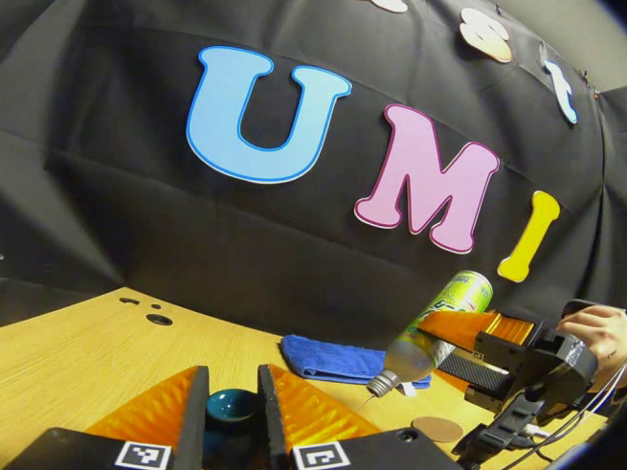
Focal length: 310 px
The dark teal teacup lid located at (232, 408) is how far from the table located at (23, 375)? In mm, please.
approx. 265 mm
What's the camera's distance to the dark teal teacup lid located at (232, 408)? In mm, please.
approx. 107 mm
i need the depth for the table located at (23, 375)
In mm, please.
approx. 169 mm
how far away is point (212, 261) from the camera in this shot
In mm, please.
approx. 638 mm
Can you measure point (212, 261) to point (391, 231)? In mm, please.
approx. 409 mm
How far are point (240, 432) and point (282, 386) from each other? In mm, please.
approx. 30 mm
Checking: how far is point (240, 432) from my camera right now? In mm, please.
approx. 96 mm
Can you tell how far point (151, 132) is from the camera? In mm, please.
approx. 545 mm
